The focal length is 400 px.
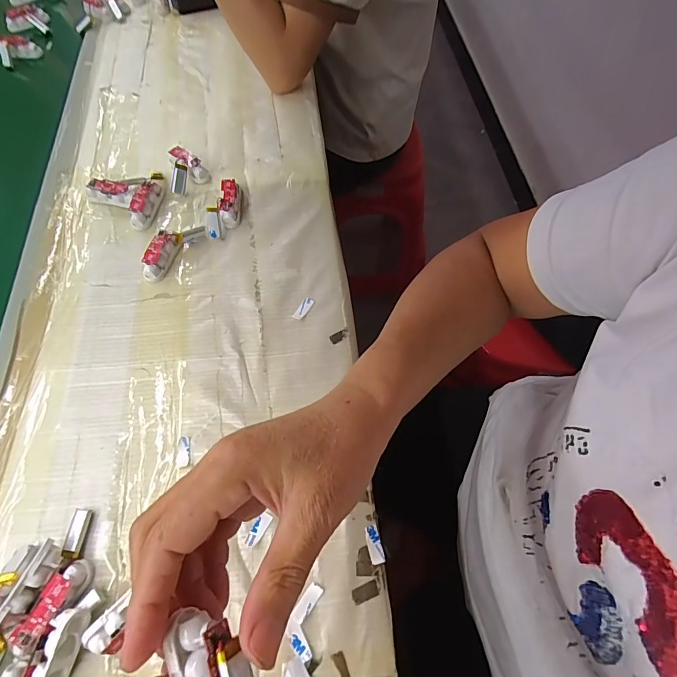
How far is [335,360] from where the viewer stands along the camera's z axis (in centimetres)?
37.8

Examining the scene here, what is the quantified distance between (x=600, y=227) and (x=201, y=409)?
33.1cm

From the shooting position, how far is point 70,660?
27.3cm

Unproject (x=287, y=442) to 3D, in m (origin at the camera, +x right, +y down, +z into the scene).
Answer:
(-0.024, 0.049, 0.192)

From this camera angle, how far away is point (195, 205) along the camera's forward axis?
0.465 metres

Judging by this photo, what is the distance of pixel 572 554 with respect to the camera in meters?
0.273

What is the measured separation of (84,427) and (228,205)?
0.262m

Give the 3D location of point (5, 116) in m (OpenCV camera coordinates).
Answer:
(-0.506, -0.338, 0.614)

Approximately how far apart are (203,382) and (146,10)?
2.239 ft

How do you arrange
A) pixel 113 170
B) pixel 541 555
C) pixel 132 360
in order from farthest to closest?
pixel 113 170 → pixel 132 360 → pixel 541 555

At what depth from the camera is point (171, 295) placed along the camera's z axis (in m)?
0.417

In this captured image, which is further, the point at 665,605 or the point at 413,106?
the point at 413,106

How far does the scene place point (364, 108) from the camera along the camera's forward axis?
2.398 feet

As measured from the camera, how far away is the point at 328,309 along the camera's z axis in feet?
1.326

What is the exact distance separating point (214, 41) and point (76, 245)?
41.6cm

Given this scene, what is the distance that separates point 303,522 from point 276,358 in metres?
0.217

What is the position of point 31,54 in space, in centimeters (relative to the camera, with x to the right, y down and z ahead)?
(-47.2, -43.7, 62.1)

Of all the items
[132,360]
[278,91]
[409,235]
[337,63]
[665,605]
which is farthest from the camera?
[409,235]

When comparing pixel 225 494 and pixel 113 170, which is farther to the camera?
pixel 113 170

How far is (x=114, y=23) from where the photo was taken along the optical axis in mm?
648

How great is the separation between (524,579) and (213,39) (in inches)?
31.74

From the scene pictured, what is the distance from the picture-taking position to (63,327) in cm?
39.9

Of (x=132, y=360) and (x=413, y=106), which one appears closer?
(x=132, y=360)
